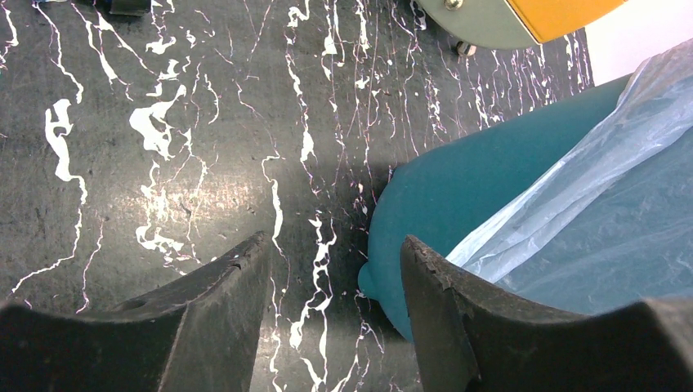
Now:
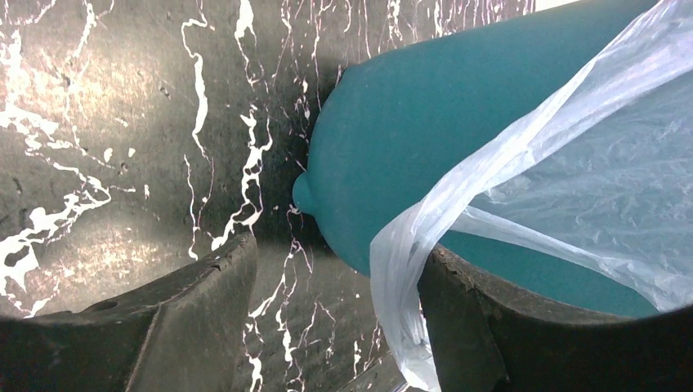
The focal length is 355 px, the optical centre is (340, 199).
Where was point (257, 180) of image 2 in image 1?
[326, 270]
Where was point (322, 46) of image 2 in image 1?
[372, 153]
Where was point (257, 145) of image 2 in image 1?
[323, 242]
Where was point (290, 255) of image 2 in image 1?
[361, 336]
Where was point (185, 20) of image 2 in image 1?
[264, 157]
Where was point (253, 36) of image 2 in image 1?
[315, 157]
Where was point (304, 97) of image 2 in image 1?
[360, 197]
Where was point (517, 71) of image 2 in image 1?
[519, 162]
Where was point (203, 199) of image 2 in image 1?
[283, 290]
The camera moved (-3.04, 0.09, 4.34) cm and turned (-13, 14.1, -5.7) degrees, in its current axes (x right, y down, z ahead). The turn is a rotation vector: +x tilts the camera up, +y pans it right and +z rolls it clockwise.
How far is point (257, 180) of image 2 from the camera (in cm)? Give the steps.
Same point in image 1: (326, 270)
Lens distortion: small
Corrected for the turn = (326, 270) rotated by (13, -14.1, 5.7) degrees = (233, 183)
Shift in x = 233 − 257 = -24 px
Pixels from centre = 233 − 340 = -107 px
Depth = (focal length × move right − pixels from centre × move ahead) / shift = (355 × (-3.04) − (-107) × 4.34) / (-24) = (-1079.2 − (-464.38)) / (-24) = -614.82 / (-24) = 25.6 cm
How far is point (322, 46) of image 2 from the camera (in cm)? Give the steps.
Same point in image 1: (372, 153)
Lens distortion: small
Corrected for the turn = (372, 153) rotated by (13, -14.1, 5.7) degrees = (292, 65)
Shift in x = 292 − 322 = -30 px
Pixels from centre = 292 − 340 = -48 px
Depth = (focal length × move right − pixels from centre × move ahead) / shift = (355 × (-3.04) − (-48) × 4.34) / (-30) = (-1079.2 − (-208.32)) / (-30) = -870.88 / (-30) = 29.0 cm
